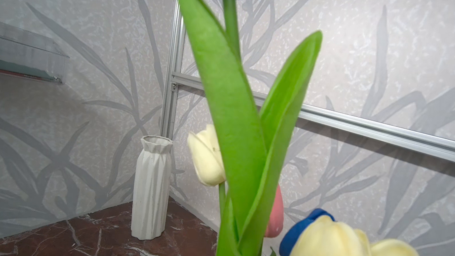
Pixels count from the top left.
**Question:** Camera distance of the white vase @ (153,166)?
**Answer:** roughly 44.5 centimetres

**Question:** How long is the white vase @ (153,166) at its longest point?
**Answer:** roughly 24.7 centimetres

